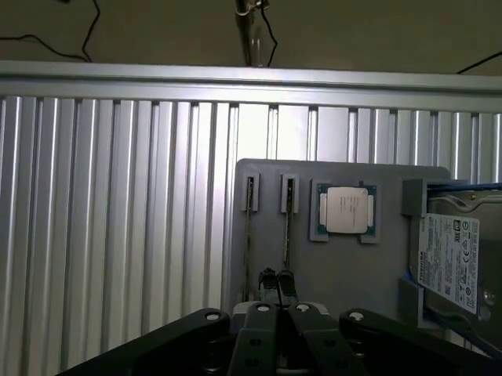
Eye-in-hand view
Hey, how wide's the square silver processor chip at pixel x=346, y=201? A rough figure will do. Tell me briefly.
About 4 centimeters.

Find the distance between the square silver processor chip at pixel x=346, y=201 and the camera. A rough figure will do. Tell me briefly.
Maybe 28 centimeters.

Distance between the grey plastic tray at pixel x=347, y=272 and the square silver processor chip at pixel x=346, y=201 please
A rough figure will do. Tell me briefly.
Somewhere around 7 centimeters.

